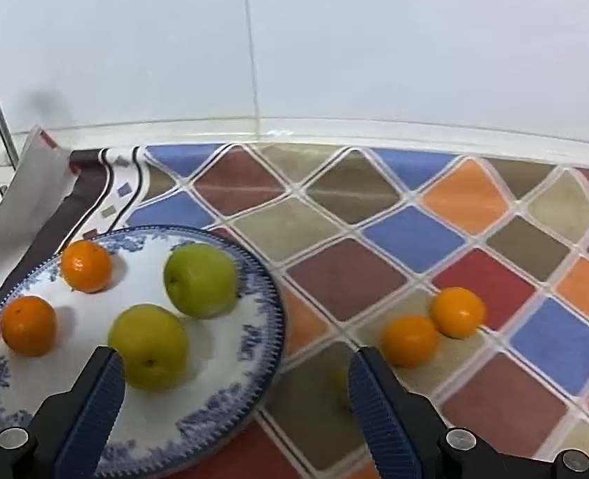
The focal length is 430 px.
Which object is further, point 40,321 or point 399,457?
point 40,321

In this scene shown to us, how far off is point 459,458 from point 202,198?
36.2 cm

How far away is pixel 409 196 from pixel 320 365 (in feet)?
0.652

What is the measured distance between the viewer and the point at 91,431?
0.083 m

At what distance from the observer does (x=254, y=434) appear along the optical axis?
0.220 metres

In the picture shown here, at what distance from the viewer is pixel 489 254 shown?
335mm

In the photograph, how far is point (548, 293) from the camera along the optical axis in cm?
29.7

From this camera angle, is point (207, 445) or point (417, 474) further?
point (207, 445)

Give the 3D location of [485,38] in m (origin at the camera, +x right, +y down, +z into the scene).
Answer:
(0.177, -0.177, 0.330)

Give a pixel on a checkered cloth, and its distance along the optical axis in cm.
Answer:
(544, 316), 28.0 cm

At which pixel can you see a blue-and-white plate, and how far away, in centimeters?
(245, 351), 25.5 centimeters

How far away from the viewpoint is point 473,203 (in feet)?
1.242

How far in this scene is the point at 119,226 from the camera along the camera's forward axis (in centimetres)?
37.0

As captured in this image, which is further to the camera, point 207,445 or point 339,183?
point 339,183

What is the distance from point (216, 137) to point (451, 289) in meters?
0.261

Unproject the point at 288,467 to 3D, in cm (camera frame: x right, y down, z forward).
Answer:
(0.0, 12.0, 20.4)

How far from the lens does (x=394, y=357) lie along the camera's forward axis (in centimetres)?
24.7

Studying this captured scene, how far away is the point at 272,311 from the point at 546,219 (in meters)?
0.285

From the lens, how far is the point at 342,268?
32.4 cm
